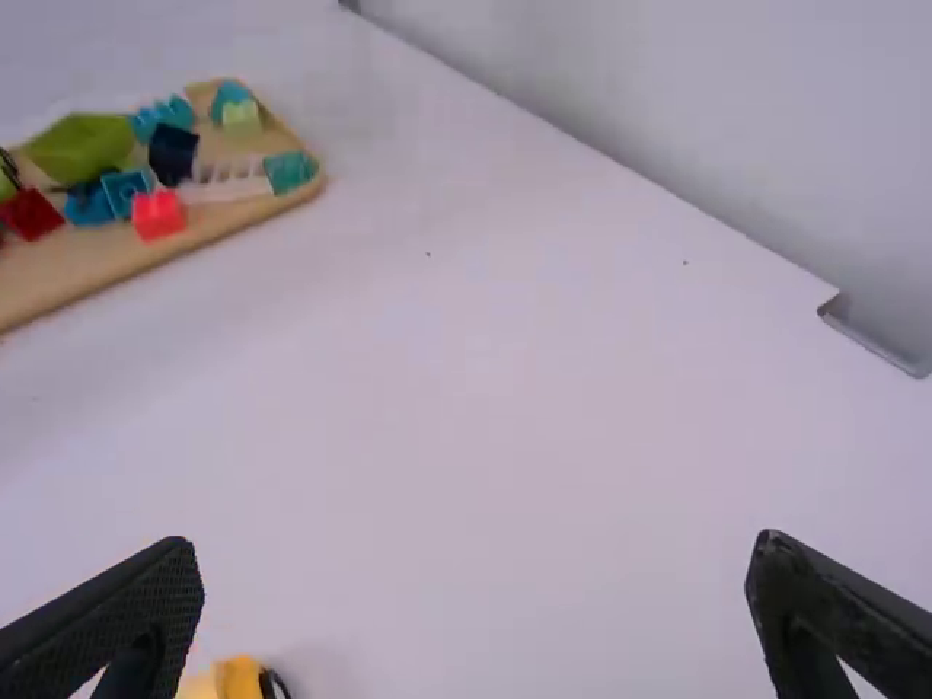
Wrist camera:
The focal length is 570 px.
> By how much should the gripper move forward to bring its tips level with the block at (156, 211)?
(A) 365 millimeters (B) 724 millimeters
(A) 365 millimeters
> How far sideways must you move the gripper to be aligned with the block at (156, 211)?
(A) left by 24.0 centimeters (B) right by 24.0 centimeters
(A) left by 24.0 centimeters
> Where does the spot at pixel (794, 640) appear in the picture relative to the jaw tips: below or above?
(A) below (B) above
(A) below
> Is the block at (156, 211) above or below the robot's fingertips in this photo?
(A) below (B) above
(B) above
